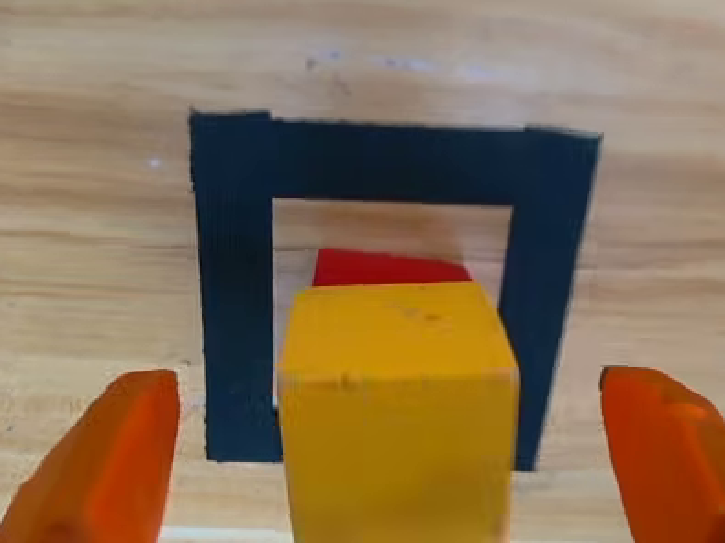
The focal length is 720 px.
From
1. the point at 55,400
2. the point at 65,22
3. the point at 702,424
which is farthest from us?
the point at 55,400

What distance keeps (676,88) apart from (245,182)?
10.9 centimetres

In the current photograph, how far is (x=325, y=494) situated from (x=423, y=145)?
0.10 meters

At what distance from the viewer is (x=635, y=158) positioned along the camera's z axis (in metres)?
0.19

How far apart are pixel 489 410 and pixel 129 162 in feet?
0.39

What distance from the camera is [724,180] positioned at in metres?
0.19

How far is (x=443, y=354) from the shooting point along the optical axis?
0.387 ft

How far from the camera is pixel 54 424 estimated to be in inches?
8.38

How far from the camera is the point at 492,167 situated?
18.7 centimetres

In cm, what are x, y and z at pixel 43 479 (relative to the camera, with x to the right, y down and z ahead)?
(-4.7, 3.0, 10.2)

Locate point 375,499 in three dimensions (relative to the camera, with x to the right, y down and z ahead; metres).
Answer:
(0.002, 0.038, 0.118)

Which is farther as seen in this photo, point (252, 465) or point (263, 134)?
point (252, 465)

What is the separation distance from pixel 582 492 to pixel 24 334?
0.17 meters

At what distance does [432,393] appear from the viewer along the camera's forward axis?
113mm

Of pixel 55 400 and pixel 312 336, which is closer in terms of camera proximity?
pixel 312 336

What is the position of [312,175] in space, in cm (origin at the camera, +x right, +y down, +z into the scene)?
(-1.3, -2.4, 18.8)

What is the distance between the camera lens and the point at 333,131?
18.4cm

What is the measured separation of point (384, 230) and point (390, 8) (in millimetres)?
53

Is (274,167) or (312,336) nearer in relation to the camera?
(312,336)

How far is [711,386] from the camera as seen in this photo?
8.23 inches

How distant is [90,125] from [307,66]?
0.06 m

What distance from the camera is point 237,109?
182mm

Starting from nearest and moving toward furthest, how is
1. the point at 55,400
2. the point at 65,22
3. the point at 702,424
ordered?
the point at 702,424 < the point at 65,22 < the point at 55,400
